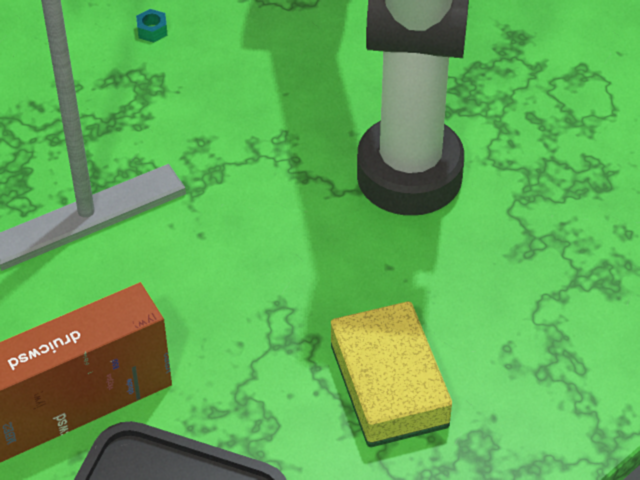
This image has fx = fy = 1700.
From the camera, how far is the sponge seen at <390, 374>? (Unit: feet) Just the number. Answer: 4.0
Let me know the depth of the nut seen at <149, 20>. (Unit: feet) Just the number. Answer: 4.9
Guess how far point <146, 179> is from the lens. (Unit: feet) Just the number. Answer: 4.5
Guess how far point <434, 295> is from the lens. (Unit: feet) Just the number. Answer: 4.3
